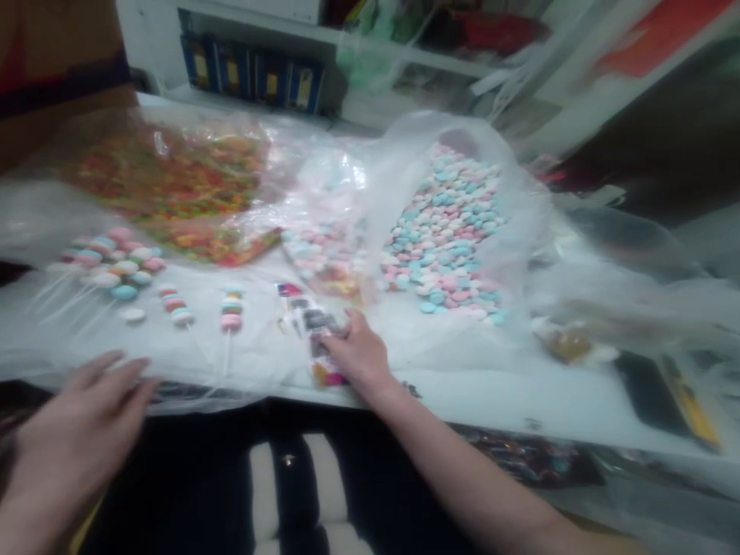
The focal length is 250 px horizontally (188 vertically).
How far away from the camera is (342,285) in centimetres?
43.2

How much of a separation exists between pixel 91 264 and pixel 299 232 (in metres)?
0.333

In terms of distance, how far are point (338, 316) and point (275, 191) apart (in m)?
0.368

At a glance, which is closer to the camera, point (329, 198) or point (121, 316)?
point (121, 316)

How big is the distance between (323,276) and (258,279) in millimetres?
116

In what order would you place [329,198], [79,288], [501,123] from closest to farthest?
[79,288], [329,198], [501,123]

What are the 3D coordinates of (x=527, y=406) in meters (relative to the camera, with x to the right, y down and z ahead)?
(0.233, 0.262, 0.439)

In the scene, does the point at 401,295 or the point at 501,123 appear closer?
the point at 401,295

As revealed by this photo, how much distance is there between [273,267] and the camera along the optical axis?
0.431 metres

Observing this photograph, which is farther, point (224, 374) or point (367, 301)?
point (367, 301)

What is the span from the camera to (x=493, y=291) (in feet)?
1.811

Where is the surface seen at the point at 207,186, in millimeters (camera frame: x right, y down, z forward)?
(-363, -275, 488)

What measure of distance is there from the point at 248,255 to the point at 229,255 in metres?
0.034

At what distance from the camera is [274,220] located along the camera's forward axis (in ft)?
1.440

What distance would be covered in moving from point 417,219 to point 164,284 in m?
0.539

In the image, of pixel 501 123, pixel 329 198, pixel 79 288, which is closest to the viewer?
pixel 79 288

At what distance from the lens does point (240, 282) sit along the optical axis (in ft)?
1.260

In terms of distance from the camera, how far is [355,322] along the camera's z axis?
0.354m

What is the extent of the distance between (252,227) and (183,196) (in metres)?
0.242

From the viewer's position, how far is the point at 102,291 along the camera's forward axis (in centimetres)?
27.9

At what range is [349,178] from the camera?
431 millimetres

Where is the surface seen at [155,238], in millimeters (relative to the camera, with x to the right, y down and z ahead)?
(-367, -91, 353)

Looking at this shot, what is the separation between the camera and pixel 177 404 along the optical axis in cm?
24.3
